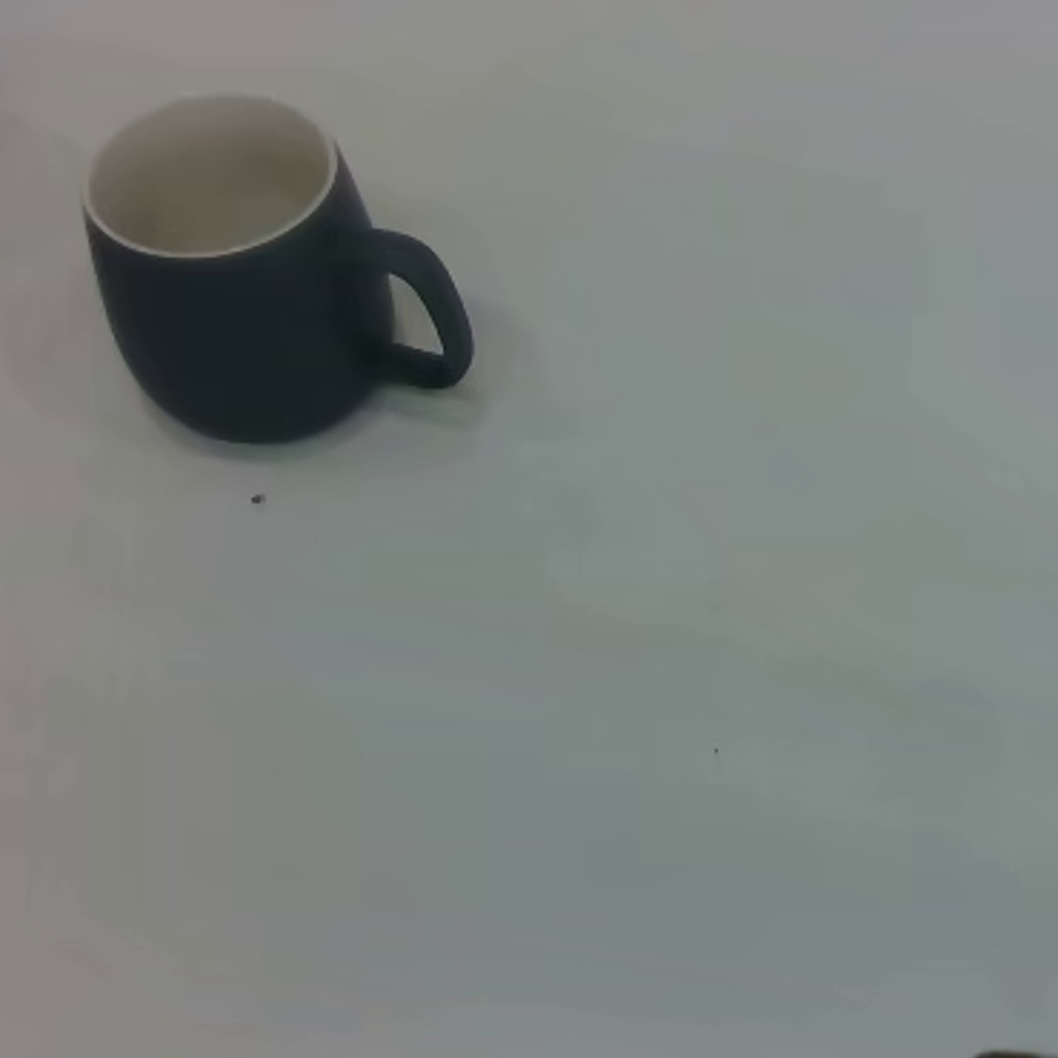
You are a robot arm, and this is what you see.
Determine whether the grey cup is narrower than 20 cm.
yes

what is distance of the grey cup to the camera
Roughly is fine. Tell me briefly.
From where the picture was taken, the grey cup is about 54 cm away.

